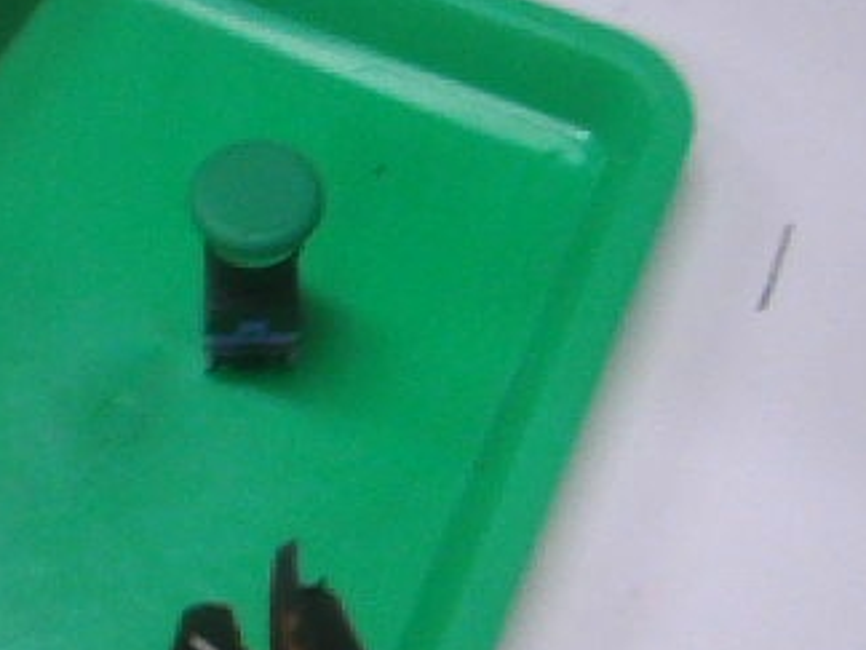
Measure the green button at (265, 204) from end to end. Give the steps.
Real size ≈ 3.5 cm
Opposite edges: (193, 204), (322, 204)
Size in pixels = 322 - 193 = 129 px
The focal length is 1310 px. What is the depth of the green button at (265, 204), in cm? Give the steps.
Depth = focal length · real size / size in pixels = 1310 · 3.5 / 129 = 35.5 cm
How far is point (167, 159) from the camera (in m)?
0.462
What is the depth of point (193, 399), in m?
0.417
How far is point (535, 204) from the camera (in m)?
0.457
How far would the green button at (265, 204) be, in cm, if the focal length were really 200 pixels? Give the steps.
Depth = focal length · real size / size in pixels = 200 · 3.5 / 129 = 5.4 cm
